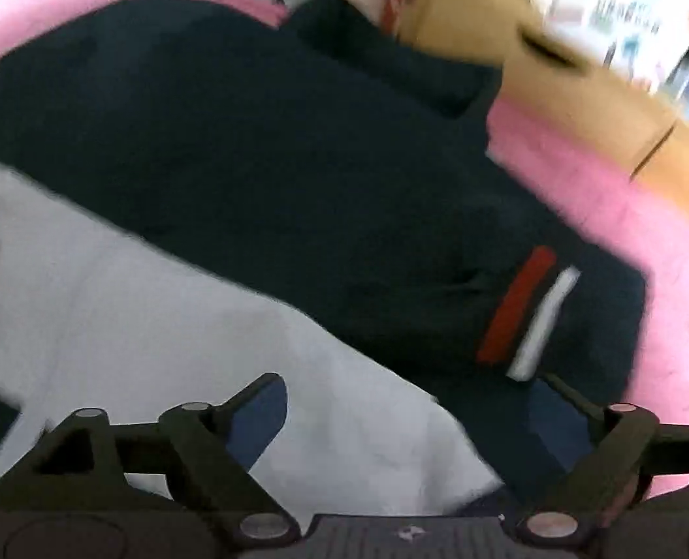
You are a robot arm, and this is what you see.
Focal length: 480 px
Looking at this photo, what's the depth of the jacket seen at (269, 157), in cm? 28.3 cm
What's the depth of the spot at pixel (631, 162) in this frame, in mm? 390 mm
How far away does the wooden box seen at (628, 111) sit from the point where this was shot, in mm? 362 mm
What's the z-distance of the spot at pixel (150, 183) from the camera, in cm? 25.3 cm
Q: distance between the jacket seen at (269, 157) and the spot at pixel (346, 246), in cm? 7.1 cm
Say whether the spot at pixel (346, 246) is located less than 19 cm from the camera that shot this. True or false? False
